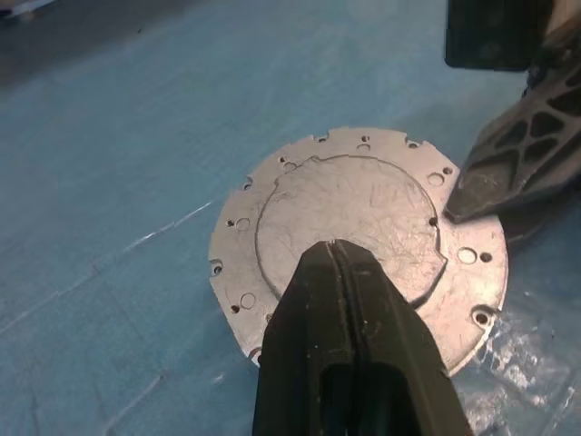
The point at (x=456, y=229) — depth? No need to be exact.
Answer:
11 cm
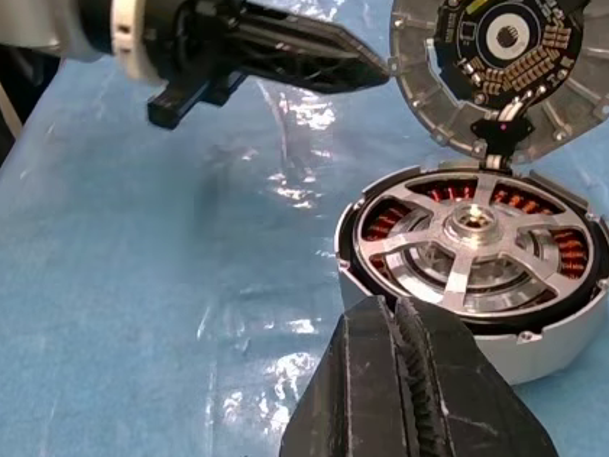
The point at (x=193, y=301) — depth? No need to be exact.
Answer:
23 cm
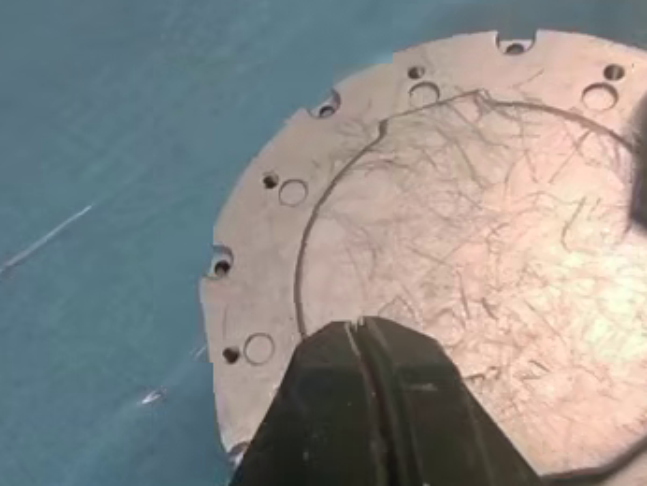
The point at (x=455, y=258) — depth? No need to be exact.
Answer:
12 cm
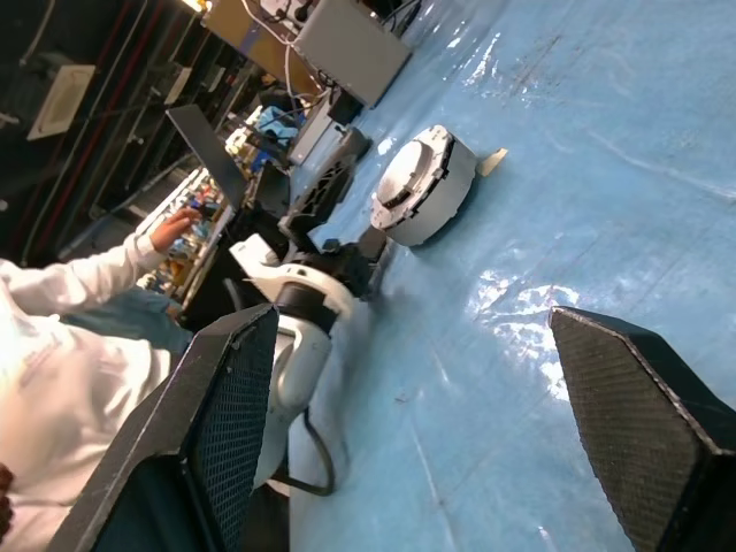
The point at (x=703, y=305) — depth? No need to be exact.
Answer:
15 cm
